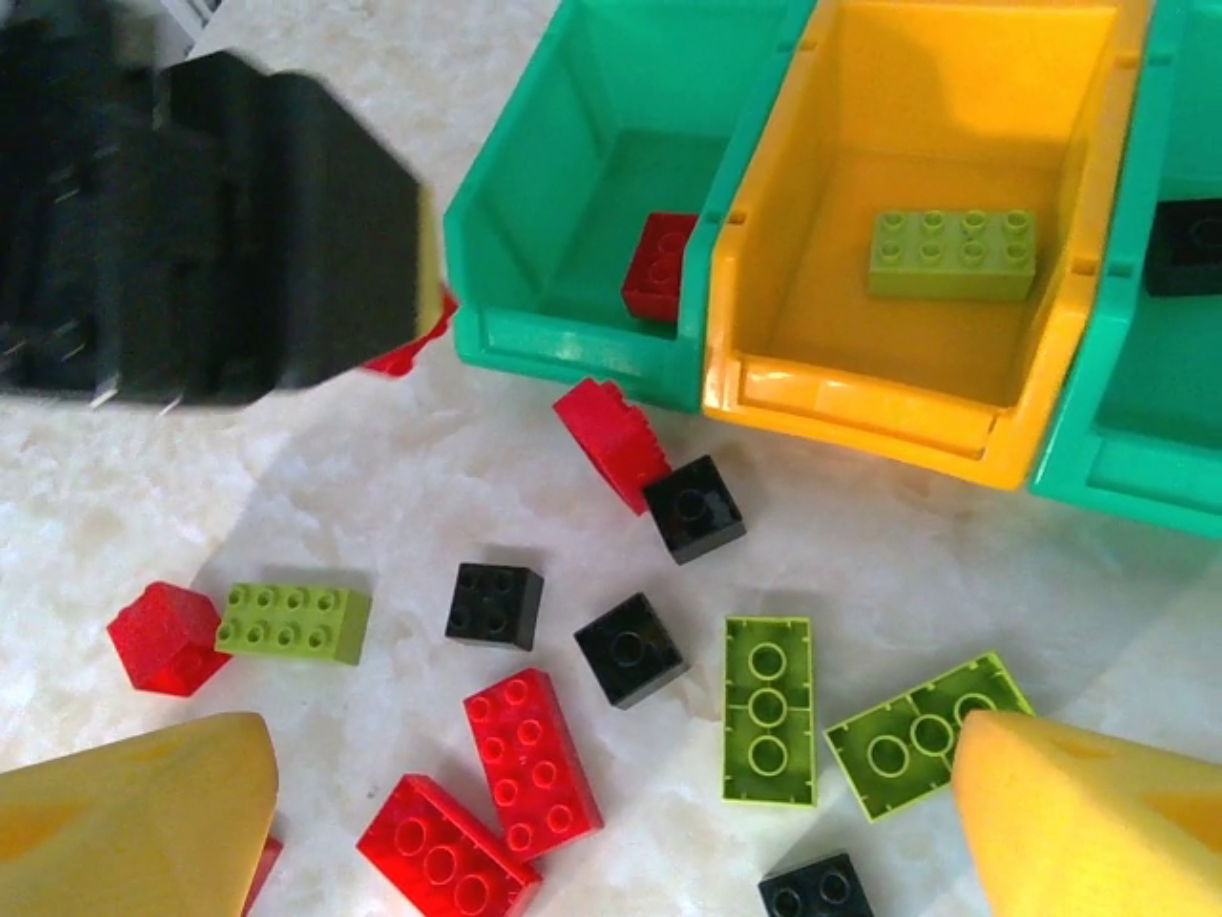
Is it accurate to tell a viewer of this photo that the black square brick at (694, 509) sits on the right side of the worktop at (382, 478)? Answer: Yes
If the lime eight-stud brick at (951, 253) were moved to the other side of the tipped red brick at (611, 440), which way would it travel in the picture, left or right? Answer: Left
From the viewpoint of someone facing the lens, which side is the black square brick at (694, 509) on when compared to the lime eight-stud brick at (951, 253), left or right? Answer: Right
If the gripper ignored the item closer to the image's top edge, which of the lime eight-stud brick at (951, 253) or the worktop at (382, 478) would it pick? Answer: The worktop
